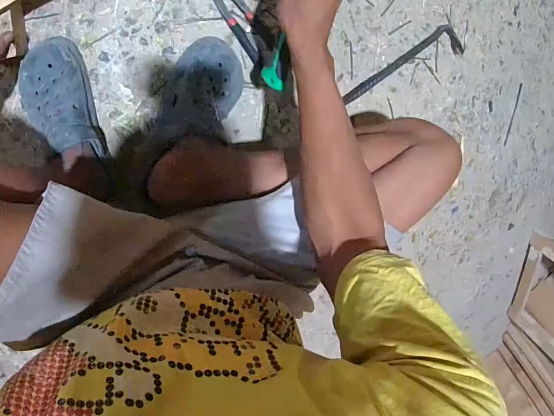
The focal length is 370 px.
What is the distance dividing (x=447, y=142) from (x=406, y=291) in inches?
11.96

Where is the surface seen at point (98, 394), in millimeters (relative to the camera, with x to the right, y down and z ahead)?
(-113, 130, 202)

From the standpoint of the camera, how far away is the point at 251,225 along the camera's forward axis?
47.6 cm

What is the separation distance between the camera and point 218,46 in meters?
0.508

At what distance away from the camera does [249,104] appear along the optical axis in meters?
0.623

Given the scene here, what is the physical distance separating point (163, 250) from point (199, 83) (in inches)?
9.75

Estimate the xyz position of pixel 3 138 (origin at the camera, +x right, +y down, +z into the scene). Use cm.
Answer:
(-46.6, -11.5, 48.9)

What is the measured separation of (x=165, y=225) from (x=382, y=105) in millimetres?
514

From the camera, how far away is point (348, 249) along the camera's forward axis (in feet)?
1.265

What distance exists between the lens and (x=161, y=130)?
52.5 cm

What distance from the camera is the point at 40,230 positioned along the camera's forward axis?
262 mm

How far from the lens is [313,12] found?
380mm

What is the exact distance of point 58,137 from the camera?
434mm

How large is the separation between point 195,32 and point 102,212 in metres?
0.352

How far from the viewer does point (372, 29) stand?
2.077 feet

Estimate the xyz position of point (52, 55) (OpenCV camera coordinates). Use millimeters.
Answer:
(-321, -223, 423)

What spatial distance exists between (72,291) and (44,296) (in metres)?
0.034
